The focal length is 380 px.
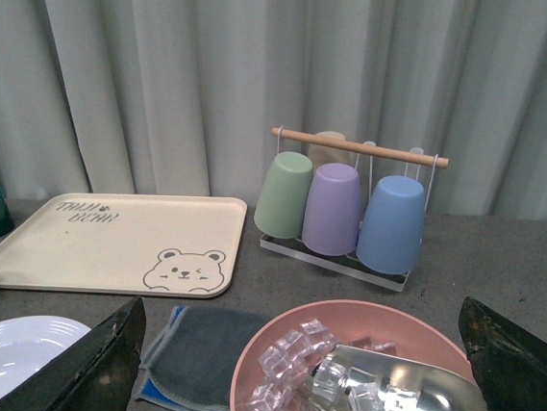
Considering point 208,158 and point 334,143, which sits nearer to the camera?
point 334,143

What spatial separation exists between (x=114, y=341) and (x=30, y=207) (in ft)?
2.56

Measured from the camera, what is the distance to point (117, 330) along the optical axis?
8.1 cm

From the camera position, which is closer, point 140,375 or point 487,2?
point 140,375

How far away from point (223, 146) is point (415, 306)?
0.41 meters

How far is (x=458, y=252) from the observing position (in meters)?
0.61

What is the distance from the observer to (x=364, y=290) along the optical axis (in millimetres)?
531

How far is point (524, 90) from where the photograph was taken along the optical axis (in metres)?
0.62

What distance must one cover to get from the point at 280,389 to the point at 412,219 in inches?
9.68

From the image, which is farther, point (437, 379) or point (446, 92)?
point (446, 92)

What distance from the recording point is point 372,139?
2.314 feet

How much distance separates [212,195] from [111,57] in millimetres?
296

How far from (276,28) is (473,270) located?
46.6 cm

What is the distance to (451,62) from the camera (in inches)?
24.40

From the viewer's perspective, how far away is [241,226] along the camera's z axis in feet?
2.16

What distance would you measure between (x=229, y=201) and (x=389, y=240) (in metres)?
0.35

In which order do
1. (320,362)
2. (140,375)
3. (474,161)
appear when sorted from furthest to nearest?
(474,161)
(140,375)
(320,362)

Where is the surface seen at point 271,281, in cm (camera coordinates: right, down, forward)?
(-0.3, 10.9, 54.5)

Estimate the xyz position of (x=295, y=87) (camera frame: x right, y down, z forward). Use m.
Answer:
(0.036, -0.194, 0.638)

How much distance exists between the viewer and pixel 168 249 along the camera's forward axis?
23.81 inches

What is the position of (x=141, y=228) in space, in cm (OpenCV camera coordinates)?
(-22.9, 4.0, 65.7)

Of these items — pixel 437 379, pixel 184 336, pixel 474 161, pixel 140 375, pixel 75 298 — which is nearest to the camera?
pixel 437 379

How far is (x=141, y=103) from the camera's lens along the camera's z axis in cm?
66.8
